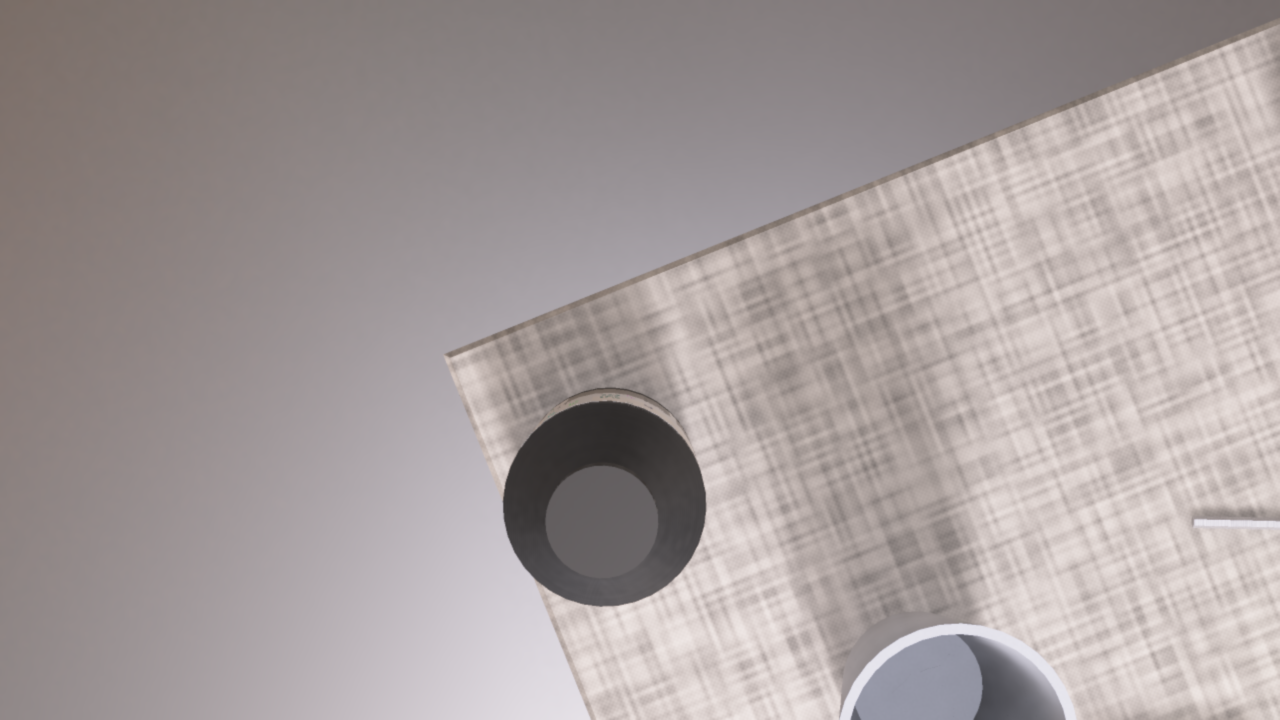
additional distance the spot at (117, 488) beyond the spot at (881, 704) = 71 centimetres.
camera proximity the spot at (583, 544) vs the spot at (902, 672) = The spot at (583, 544).
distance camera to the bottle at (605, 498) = 67 centimetres.
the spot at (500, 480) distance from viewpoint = 84 centimetres.
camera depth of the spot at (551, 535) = 67 centimetres.
